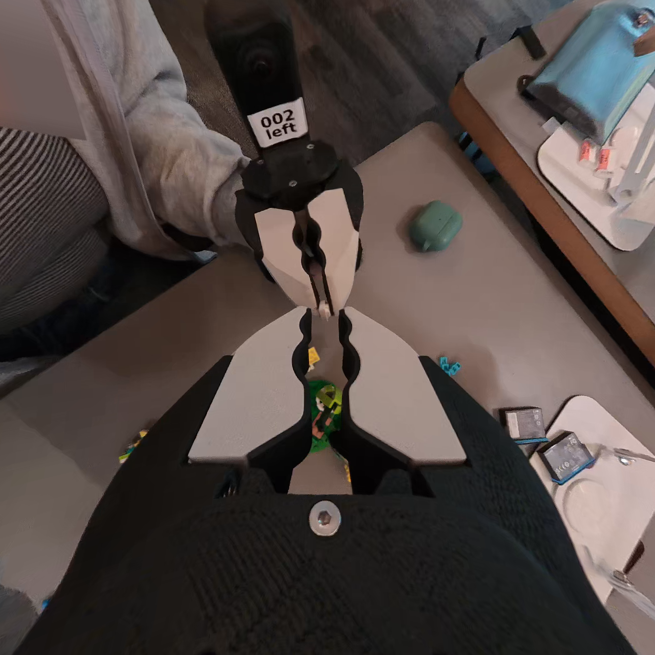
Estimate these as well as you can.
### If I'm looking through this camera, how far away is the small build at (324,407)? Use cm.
27.8 cm

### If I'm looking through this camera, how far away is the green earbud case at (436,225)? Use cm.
32.6 cm

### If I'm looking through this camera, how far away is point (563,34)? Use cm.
35.8 cm

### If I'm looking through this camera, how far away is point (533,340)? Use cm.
35.6 cm

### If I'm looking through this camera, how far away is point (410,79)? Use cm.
122.3 cm

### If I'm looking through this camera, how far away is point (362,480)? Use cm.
27.6 cm

